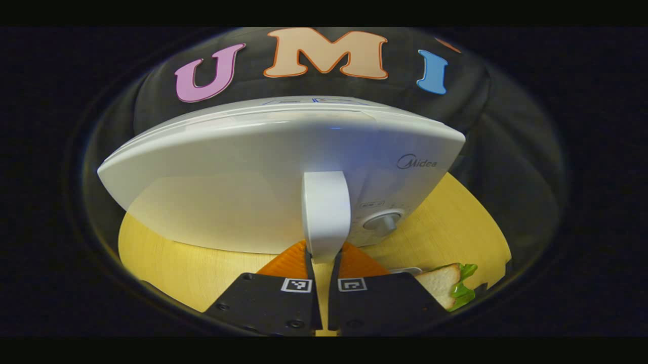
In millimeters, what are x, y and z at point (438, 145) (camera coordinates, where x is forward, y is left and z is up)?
(80, -71, 28)

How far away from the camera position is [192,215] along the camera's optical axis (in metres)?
0.111

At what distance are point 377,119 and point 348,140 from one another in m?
0.020

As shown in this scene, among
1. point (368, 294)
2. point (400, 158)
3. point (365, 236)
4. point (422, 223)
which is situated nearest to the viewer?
point (368, 294)

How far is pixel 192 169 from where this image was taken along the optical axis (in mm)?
75

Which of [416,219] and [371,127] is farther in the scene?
[416,219]

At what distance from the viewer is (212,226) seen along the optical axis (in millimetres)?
126

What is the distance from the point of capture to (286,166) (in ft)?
0.267

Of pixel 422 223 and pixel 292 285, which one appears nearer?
pixel 292 285

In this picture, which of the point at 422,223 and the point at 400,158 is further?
the point at 422,223

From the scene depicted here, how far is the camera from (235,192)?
92 millimetres

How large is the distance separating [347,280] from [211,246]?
0.631 ft

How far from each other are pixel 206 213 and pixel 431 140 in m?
0.175

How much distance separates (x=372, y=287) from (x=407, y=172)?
3.18 inches

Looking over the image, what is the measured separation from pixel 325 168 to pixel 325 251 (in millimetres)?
60

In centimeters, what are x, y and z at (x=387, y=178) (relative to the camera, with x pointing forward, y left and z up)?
(9.6, -3.9, 0.5)

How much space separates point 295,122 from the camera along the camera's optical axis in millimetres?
67

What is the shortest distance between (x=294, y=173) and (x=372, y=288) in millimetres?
83

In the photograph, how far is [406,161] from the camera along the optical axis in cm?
8.7

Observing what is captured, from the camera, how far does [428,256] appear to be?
0.202 meters

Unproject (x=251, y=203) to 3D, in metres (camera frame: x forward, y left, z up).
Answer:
(0.102, 0.050, -0.014)

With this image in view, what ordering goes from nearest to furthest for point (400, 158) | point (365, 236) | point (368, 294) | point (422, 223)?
point (368, 294)
point (400, 158)
point (365, 236)
point (422, 223)

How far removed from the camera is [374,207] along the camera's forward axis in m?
0.119
